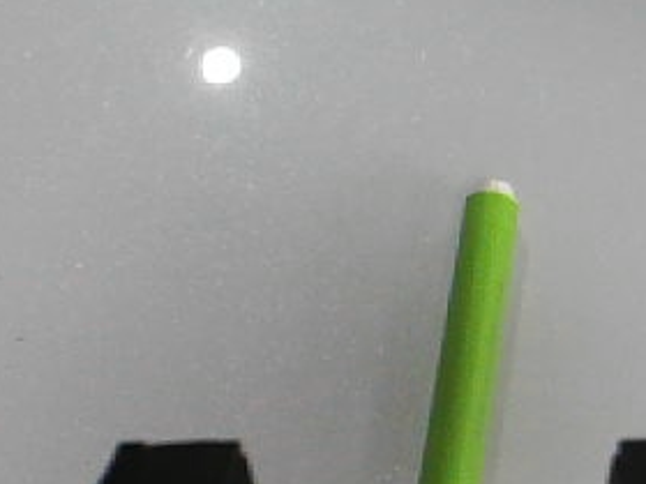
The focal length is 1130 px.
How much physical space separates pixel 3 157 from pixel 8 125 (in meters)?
0.011

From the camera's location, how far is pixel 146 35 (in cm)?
36.4

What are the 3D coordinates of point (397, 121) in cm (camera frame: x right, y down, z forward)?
(2.3, -3.7, 34.7)

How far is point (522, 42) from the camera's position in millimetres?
353

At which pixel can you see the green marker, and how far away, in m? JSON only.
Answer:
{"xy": [457, 399], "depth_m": 0.304}

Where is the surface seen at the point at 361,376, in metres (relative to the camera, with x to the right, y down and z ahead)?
(0.011, 0.038, 0.321)

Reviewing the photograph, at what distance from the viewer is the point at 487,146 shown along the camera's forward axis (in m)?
0.342

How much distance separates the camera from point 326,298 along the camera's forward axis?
12.99 inches

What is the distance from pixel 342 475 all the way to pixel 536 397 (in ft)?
0.190

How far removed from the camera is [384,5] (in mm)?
361

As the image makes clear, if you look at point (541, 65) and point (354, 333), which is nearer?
point (354, 333)

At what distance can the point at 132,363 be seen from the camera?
32.8cm

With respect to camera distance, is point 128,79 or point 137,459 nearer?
point 137,459

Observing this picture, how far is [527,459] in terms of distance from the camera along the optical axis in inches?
12.16

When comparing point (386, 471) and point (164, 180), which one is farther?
point (164, 180)

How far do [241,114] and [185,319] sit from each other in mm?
67

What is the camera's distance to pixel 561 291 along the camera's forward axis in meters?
0.324

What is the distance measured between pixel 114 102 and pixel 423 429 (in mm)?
139
